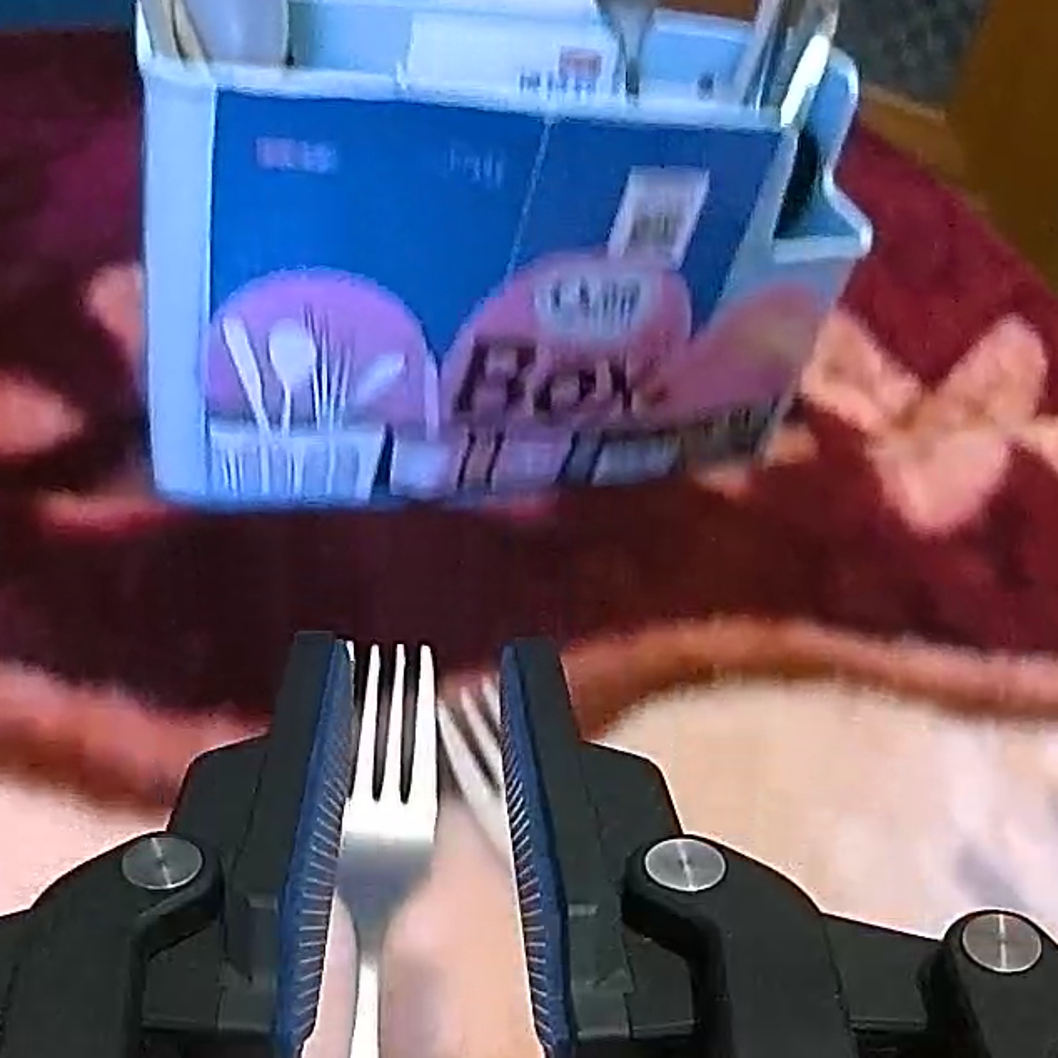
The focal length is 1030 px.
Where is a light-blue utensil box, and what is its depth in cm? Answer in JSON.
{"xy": [434, 261], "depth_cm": 21.7}
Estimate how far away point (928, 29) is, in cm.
135.2
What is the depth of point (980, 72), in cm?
134.7
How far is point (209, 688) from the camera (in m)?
0.21
